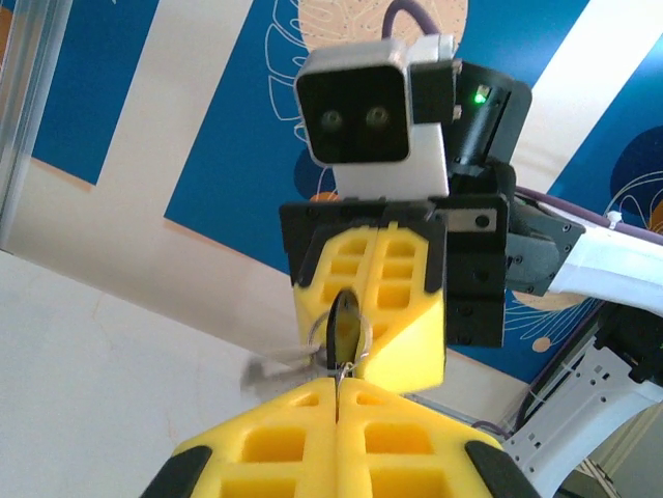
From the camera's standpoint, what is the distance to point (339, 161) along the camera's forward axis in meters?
0.172

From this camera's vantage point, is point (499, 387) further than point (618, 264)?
Yes

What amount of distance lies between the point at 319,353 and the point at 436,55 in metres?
0.120

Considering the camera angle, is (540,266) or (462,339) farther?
(540,266)

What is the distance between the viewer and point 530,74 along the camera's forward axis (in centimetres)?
60.9

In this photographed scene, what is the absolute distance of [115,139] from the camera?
615 mm

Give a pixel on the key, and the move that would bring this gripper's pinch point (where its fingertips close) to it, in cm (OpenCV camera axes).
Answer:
[345,325], offset (0.3, -1.1, 3.3)

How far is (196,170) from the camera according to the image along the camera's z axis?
2.095 ft

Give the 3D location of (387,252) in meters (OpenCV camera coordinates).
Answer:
(0.021, 0.002, 0.152)

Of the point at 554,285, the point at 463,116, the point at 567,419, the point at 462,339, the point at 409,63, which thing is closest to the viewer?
the point at 409,63

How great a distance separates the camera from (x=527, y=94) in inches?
9.08

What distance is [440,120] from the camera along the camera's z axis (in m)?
0.161

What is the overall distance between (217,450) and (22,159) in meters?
0.728

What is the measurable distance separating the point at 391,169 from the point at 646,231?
0.280 m

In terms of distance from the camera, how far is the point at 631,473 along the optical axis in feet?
3.629

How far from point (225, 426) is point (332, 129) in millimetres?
121

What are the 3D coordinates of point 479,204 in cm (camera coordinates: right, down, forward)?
(6.4, -1.9, 17.7)

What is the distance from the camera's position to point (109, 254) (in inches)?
26.83
